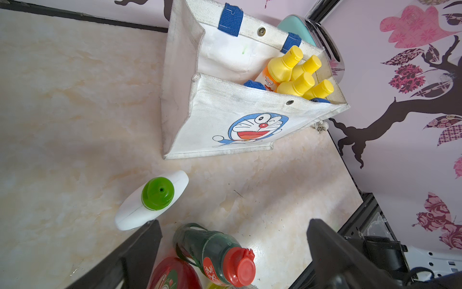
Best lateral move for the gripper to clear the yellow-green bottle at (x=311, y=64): left.
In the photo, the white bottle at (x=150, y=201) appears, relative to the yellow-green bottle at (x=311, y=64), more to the left.
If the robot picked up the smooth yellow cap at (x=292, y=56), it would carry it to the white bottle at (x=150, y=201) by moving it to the left in the frame.
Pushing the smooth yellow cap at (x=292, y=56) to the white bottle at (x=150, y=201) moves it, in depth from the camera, closer
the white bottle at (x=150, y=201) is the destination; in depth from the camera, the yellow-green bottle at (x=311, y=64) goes closer
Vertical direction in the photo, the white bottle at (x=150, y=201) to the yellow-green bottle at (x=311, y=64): up.
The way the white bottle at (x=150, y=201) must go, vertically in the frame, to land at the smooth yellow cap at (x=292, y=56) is up.
